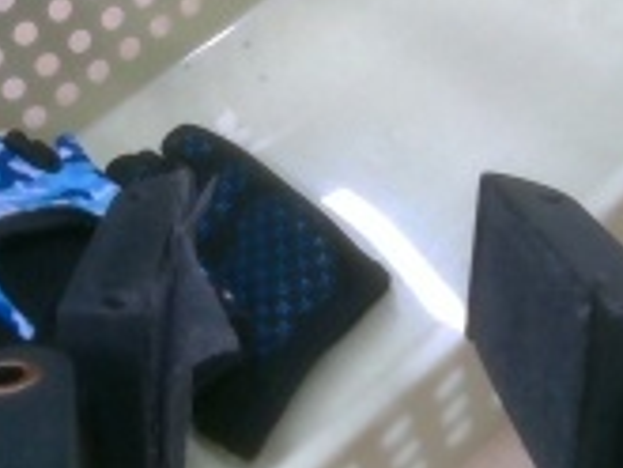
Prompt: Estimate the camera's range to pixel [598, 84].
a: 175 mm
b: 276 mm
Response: b

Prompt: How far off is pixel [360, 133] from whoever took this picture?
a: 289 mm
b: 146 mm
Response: a

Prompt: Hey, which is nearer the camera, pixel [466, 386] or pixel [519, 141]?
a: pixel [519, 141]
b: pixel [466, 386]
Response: b

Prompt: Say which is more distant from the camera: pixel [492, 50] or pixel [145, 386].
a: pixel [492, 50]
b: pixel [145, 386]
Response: a

